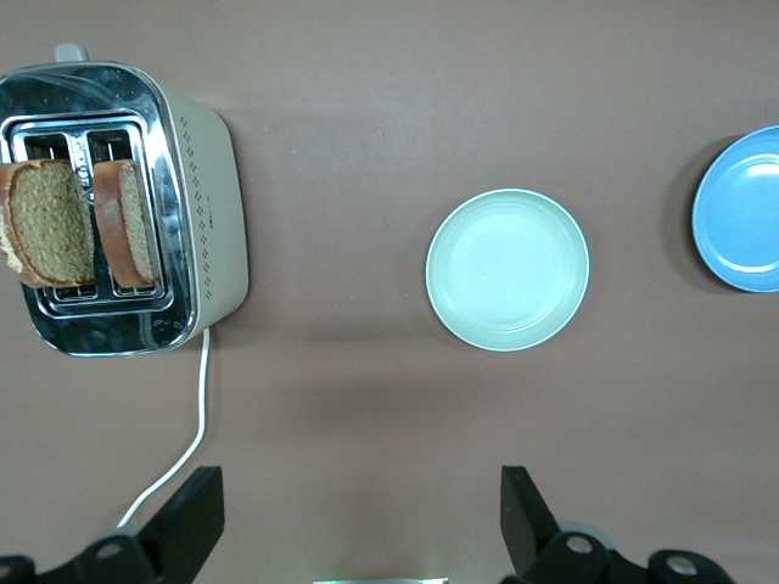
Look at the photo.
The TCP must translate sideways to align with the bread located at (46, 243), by 27.5 cm to the left.
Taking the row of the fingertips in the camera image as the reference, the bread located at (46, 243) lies above it.
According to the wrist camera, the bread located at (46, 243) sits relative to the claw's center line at 8.6 cm up.
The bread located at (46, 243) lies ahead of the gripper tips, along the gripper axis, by 22.7 cm.
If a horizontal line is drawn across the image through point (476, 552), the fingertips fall above it.
